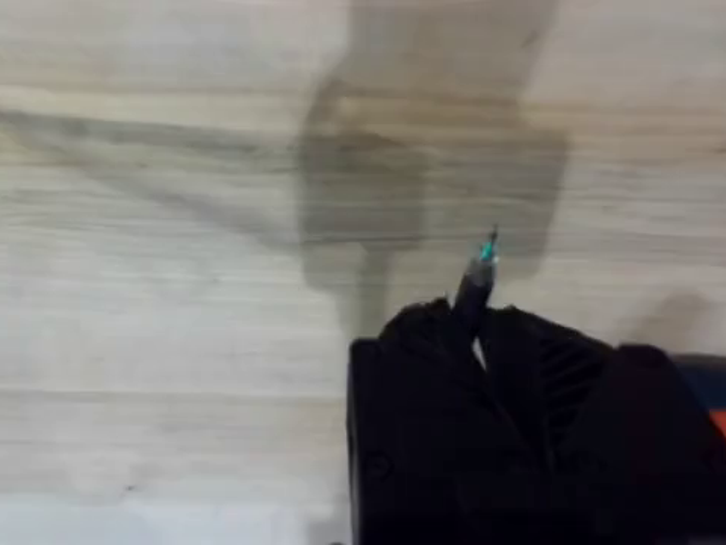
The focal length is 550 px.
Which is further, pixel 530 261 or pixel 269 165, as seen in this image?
pixel 530 261

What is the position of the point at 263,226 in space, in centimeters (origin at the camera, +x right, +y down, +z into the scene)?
(-4.1, -1.9, 22.8)

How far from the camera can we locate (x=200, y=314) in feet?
0.816

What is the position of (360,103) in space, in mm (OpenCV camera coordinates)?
(-1, -62, 204)

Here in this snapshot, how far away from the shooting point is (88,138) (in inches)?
7.87

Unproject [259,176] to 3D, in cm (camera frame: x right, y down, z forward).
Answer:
(-4.1, -3.8, 21.6)

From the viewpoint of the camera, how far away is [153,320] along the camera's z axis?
0.248 m

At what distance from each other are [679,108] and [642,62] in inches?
1.06

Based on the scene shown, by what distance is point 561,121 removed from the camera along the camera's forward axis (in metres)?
0.217

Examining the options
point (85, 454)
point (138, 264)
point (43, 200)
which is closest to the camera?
point (43, 200)

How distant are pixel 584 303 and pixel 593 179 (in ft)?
0.216

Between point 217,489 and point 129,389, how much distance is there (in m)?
0.088

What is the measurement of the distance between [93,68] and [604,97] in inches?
7.33

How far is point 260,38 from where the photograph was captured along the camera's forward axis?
18.8 cm

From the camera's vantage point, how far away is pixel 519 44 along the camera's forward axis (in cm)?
19.9

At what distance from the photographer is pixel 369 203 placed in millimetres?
228

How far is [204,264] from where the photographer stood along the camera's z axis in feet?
0.771

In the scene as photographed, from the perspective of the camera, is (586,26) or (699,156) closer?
(586,26)

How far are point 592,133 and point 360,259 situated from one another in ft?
0.346

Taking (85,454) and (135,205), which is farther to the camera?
(85,454)

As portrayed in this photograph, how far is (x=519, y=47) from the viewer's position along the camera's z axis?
199mm

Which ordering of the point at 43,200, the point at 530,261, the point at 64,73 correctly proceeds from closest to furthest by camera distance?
the point at 64,73, the point at 43,200, the point at 530,261

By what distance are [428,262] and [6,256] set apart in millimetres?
178
